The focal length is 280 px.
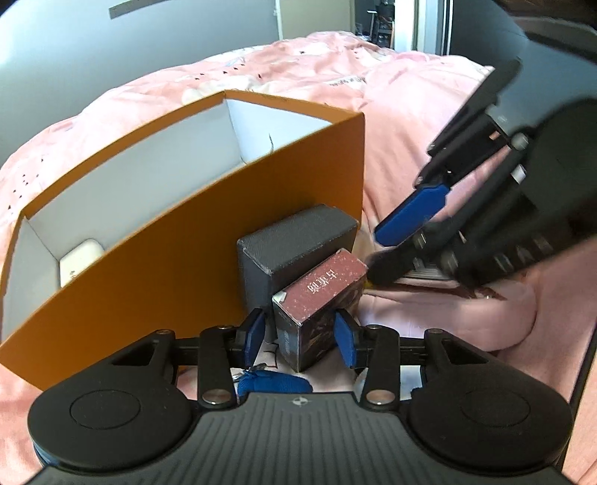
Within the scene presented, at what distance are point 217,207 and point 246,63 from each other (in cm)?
68.7

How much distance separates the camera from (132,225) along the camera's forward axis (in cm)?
31.6

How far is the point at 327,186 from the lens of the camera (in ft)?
0.679

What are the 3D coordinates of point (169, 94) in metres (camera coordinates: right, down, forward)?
(-0.275, -0.329, 0.477)

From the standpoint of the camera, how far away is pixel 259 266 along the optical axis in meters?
0.141

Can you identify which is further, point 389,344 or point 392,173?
point 392,173

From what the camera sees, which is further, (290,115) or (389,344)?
(290,115)

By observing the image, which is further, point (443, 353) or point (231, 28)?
point (231, 28)

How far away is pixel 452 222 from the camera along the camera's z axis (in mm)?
100

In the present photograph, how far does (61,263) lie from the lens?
0.247 m

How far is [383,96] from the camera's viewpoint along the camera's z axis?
1.010ft

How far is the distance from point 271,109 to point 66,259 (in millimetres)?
304

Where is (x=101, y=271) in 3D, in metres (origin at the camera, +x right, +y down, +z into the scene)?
(-0.101, 0.011, 0.115)

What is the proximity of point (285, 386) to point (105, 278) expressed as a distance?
113 mm

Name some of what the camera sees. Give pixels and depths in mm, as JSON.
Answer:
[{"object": "grey box", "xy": [294, 243], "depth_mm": 155}, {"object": "orange box", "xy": [186, 261], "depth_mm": 151}, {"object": "maroon carton", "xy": [319, 298], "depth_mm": 136}]

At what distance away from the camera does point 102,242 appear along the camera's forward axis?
0.293m

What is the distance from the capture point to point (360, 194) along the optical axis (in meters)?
0.246

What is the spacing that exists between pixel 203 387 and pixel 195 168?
33.6 cm
